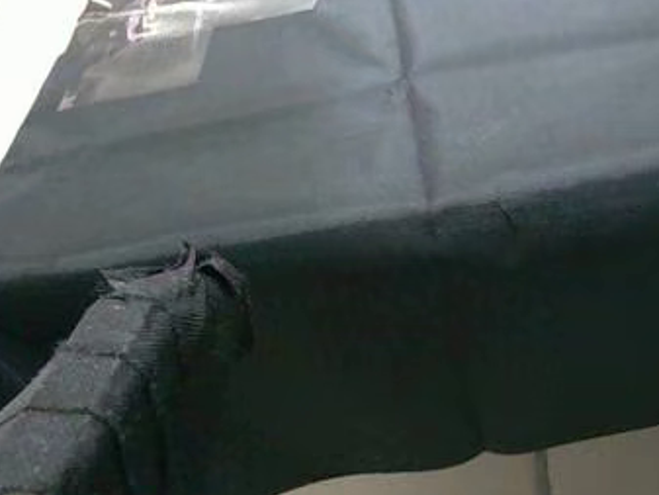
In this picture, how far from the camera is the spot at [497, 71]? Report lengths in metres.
0.263

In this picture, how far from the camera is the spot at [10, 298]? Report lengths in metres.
0.247

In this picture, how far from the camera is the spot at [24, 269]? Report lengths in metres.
0.249

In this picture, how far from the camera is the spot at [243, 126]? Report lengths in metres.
0.276

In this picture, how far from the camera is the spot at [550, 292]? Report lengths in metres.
0.224

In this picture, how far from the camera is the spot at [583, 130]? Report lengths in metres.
0.230

